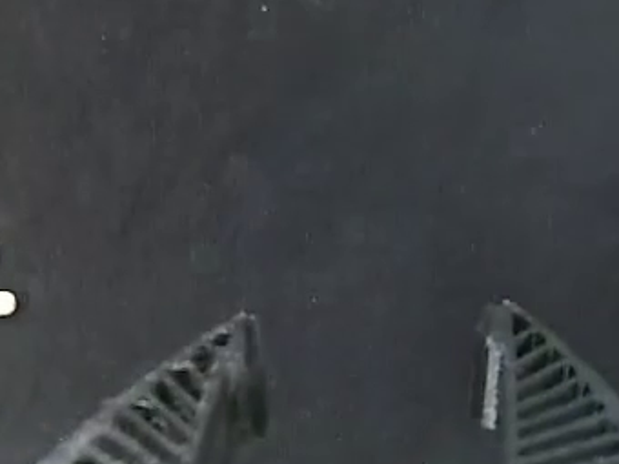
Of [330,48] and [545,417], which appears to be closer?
[545,417]

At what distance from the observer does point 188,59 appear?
24.4cm

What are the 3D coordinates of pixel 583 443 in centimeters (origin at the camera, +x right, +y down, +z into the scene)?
(3.3, 2.6, 10.0)

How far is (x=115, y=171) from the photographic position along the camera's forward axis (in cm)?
23.2

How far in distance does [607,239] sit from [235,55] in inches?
4.89

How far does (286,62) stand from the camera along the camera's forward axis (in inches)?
9.84

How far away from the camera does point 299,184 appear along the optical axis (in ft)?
0.783

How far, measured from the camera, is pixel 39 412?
21.4 cm

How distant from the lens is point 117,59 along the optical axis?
24.1 cm

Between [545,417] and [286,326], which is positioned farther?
[286,326]

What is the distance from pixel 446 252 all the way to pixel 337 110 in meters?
0.053

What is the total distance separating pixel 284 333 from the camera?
0.227 meters

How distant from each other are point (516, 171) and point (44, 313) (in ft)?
0.465

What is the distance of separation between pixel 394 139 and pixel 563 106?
0.186ft

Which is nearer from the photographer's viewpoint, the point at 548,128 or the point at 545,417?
the point at 545,417

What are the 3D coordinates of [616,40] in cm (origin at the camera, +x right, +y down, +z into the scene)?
(10.0, -6.2, 26.9)

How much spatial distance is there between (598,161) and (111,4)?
0.507 ft

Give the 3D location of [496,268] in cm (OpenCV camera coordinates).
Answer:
(5.5, 1.1, 24.1)

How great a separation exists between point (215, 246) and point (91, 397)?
0.169 ft

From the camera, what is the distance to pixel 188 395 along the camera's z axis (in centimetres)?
11.5

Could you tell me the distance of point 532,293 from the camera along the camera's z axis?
0.240 m
